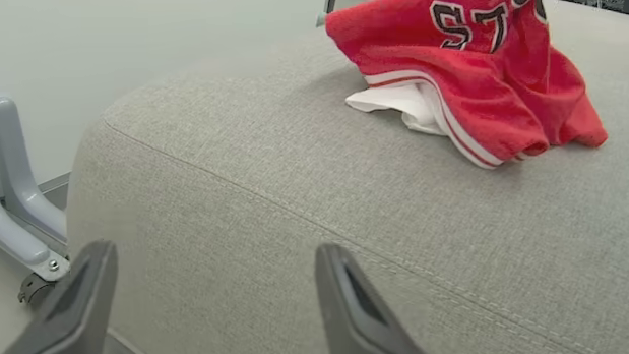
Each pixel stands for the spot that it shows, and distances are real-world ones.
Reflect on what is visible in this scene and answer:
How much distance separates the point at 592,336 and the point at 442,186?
4.81 inches

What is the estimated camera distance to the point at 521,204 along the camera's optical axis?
35.0 centimetres

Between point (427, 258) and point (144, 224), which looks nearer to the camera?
point (427, 258)

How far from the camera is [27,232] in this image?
66.1 centimetres

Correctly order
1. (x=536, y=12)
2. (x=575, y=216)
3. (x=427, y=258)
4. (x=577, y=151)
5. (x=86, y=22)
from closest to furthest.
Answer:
(x=427, y=258) → (x=575, y=216) → (x=536, y=12) → (x=577, y=151) → (x=86, y=22)

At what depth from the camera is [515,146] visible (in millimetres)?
355

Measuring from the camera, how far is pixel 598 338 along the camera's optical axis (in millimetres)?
285

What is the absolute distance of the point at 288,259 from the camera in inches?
13.11

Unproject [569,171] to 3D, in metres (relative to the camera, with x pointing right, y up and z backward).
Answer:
(0.174, 0.002, -0.391)

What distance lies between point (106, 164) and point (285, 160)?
0.164 m

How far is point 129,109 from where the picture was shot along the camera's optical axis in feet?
1.442

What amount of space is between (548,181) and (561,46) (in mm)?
422

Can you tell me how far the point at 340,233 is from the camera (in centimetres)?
33.1

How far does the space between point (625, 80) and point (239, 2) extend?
71.2 cm

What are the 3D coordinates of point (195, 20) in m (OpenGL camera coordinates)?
(-0.227, 0.301, -0.966)

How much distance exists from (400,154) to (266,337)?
16.3cm

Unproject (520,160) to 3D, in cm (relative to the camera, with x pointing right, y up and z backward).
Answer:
(14.2, 1.0, -39.1)

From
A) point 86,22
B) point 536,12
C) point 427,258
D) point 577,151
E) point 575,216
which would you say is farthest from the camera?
point 86,22

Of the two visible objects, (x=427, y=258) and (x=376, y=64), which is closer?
(x=427, y=258)

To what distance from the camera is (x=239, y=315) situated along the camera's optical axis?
1.155 ft

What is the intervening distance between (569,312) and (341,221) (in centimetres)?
13.3

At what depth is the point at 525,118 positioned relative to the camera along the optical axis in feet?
1.217

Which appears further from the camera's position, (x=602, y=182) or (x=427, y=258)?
(x=602, y=182)
